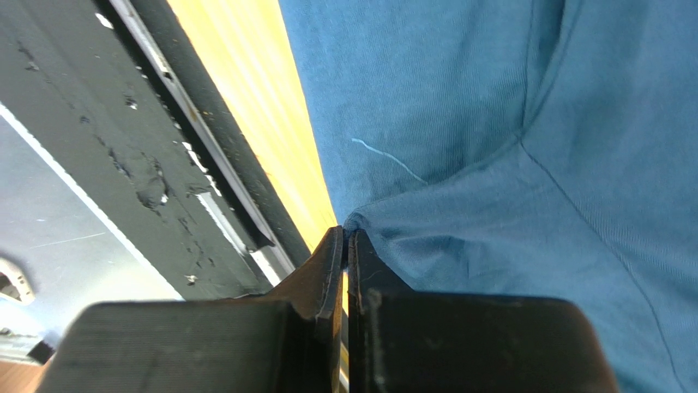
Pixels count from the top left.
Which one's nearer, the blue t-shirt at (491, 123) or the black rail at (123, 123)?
the blue t-shirt
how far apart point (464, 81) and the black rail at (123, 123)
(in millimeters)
193 millimeters
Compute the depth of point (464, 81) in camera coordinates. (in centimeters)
14.7 centimeters
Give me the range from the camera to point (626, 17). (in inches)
4.6 inches
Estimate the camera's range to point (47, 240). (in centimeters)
32.5 centimeters
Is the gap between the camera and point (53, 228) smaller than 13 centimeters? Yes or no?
no
